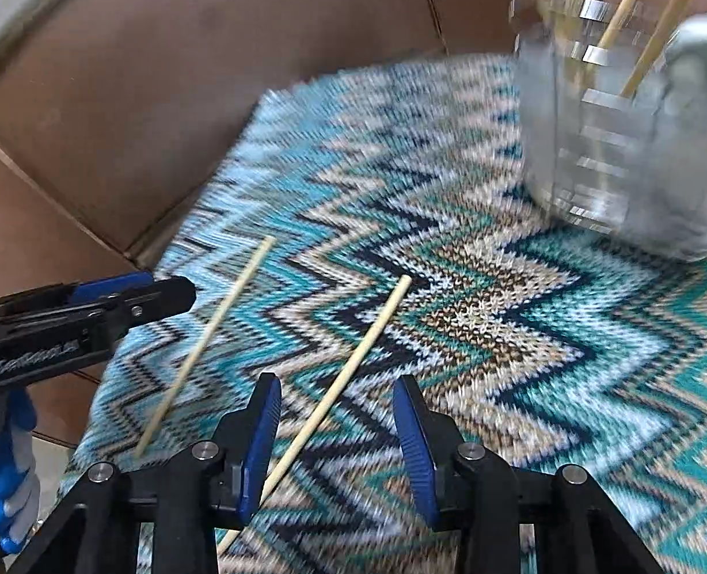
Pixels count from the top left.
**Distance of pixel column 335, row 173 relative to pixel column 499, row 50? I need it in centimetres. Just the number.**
49.4

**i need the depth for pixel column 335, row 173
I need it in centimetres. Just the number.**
26.5

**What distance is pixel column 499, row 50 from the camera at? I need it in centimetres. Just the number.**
49.4

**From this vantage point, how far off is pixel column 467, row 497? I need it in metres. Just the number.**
0.066

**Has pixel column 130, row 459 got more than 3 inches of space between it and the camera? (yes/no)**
yes

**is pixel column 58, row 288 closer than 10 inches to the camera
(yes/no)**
yes

